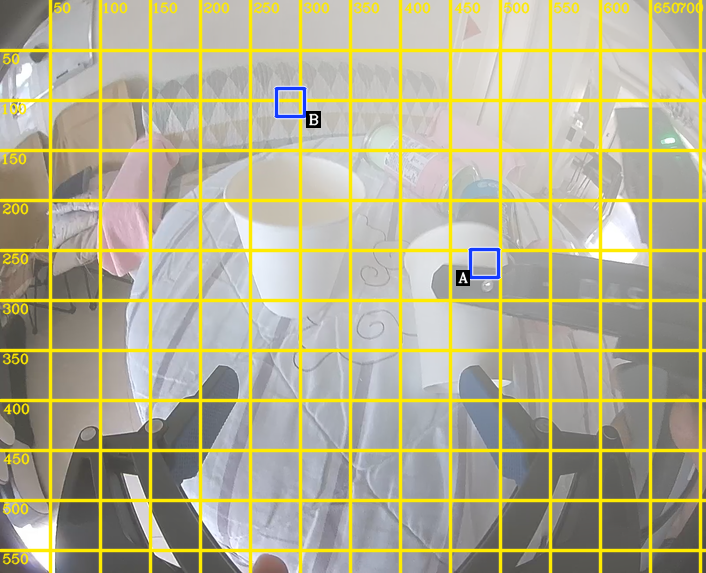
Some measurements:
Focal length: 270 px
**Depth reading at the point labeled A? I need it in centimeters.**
roughly 13.5 cm

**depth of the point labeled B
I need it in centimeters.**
roughly 98.8 cm

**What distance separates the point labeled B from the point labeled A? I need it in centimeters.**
roughly 123.4 cm

